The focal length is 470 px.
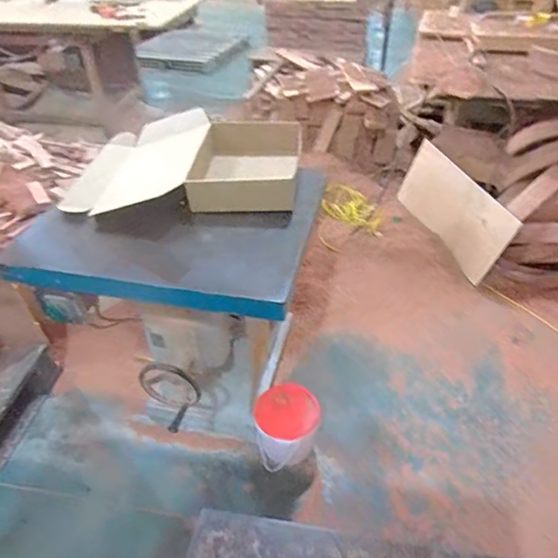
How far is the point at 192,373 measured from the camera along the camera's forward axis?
1.347 m

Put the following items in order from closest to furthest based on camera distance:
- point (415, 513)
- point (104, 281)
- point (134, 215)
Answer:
point (104, 281)
point (134, 215)
point (415, 513)

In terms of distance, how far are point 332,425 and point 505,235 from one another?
3.709 feet

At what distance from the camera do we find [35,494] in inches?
57.46

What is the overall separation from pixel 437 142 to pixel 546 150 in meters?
0.544

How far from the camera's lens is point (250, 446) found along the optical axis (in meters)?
1.554

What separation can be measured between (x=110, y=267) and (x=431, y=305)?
1452 millimetres

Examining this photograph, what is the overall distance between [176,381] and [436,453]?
90.2 cm

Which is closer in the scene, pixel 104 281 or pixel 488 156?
pixel 104 281

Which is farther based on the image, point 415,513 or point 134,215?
point 415,513

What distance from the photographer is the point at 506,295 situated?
2.071 metres

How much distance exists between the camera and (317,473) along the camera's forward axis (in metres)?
1.483

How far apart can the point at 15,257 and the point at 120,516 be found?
2.766 feet

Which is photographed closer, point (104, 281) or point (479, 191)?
point (104, 281)

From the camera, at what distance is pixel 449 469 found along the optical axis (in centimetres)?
148.3

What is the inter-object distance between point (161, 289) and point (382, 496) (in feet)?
3.251

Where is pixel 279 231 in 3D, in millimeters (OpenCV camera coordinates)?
(1, -113, 1151)

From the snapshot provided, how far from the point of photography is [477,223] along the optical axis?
214.6cm

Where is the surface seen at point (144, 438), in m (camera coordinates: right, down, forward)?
(-0.456, 0.542, 1.592)

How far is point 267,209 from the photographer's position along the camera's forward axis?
1198 mm

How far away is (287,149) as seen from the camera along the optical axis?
1.428 meters

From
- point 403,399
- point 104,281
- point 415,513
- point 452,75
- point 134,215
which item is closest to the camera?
point 104,281

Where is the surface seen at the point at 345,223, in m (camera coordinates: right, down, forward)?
(0.324, -0.269, 2.303)
